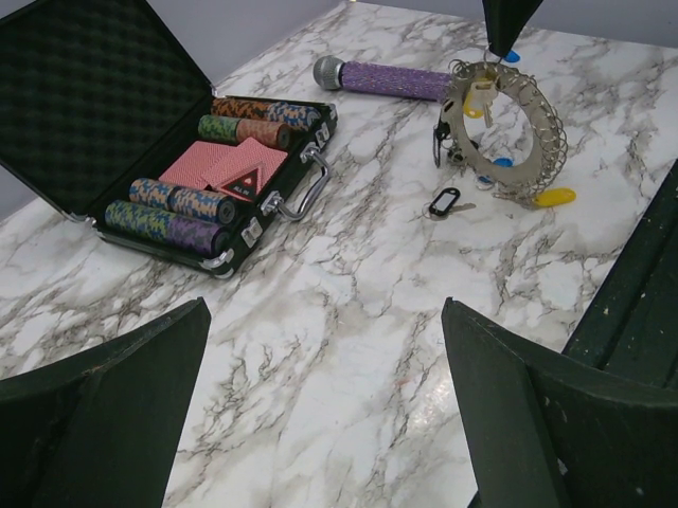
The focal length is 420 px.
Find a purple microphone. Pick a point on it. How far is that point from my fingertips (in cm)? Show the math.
Where the fingertips would meet: pixel (324, 311), depth ≈ 14.9 cm
Purple microphone: pixel (398, 79), depth ≈ 60.5 cm
Forward = object depth − fingertip depth = 60.5 − 14.9 = 45.6 cm
Right of the fingertips ≈ 9.0 cm
Down from the fingertips ≈ -28.1 cm
Distance = √(forward² + right² + down²) = √(45.6² + 9.0² + (-28.1)²) = 54.3 cm
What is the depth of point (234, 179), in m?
0.53
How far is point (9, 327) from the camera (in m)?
0.47
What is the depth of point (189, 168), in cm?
56.1
